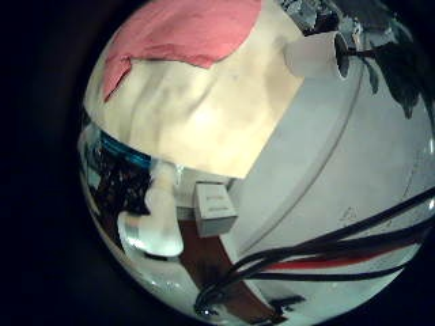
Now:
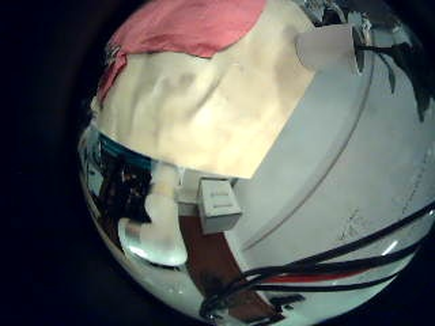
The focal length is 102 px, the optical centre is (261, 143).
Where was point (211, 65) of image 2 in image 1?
[209, 74]
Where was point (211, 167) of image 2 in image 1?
[208, 167]
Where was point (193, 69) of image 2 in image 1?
[193, 78]
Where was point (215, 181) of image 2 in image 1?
[210, 184]
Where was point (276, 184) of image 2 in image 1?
[270, 185]
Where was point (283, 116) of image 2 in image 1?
[273, 120]
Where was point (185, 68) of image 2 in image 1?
[185, 76]
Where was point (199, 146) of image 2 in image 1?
[196, 146]
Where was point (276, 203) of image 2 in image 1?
[271, 204]
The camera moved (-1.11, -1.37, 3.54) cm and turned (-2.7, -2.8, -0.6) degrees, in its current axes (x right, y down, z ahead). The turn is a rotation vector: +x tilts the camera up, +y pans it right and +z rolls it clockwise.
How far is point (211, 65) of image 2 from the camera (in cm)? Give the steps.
Match in image 1: (209, 74)
Lens distortion: too large to triangulate
Depth ≈ 20.2 cm
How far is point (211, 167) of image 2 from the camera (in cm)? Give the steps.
Match in image 1: (208, 167)
Lens distortion: small
Corrected for the turn = (208, 167) rotated by (2.7, 2.8, 0.6) degrees = (214, 161)
Shift in y = 161 - 167 = -6 px, too small to triangulate
Depth ≈ 34.1 cm
